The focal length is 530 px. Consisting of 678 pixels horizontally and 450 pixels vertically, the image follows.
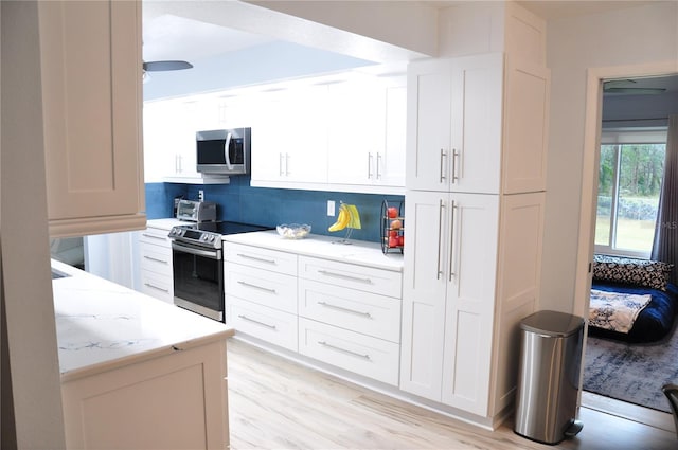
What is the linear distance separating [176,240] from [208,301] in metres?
0.67

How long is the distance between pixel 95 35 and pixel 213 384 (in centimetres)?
130

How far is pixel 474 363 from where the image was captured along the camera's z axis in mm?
3029

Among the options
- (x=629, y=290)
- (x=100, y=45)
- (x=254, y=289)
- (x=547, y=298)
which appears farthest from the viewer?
(x=629, y=290)

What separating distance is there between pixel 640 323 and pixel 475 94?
9.60 ft

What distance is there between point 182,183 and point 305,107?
237cm

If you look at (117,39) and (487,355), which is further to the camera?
(487,355)

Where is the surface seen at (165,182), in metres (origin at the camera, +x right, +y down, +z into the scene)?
(-1.89, -0.46, 5.82)

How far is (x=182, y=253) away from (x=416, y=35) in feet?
9.61

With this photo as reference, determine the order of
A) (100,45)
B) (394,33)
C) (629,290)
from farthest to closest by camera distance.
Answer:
(629,290), (394,33), (100,45)

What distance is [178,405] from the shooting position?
1956 mm

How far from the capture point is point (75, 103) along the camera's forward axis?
1.51 metres

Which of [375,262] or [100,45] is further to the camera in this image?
[375,262]

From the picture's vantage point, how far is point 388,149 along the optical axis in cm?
356

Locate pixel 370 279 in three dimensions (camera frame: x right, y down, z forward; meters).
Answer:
(0.20, 0.35, 3.43)

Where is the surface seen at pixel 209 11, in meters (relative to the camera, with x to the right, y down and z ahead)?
(-0.52, -0.85, 2.13)

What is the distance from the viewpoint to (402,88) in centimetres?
347

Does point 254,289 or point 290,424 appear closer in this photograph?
point 290,424

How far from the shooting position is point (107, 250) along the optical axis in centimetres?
532

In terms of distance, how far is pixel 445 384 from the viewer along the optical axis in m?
3.15

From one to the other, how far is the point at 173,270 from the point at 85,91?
142 inches

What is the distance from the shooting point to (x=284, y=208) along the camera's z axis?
484 cm

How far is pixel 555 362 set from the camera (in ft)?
9.43
